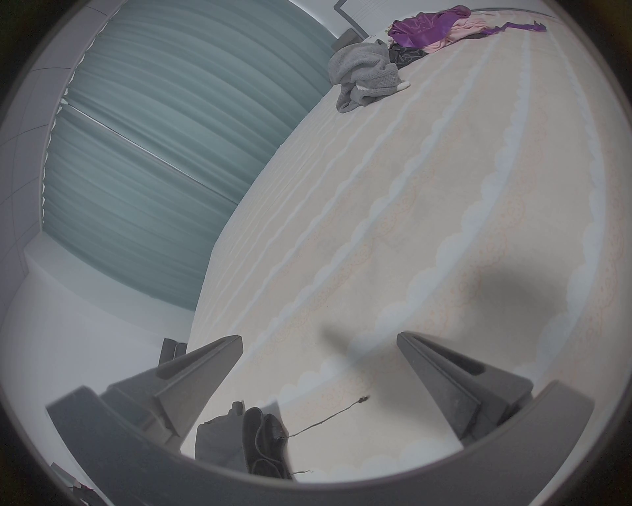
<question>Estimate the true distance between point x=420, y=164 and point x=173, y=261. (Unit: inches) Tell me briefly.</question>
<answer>roughly 83.9 inches</answer>
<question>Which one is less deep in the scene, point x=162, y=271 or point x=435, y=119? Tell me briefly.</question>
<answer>Closer: point x=435, y=119</answer>
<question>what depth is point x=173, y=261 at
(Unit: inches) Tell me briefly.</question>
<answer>59.2 inches.</answer>
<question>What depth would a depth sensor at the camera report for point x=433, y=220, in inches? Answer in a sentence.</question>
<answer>The depth is 4.1 inches.</answer>
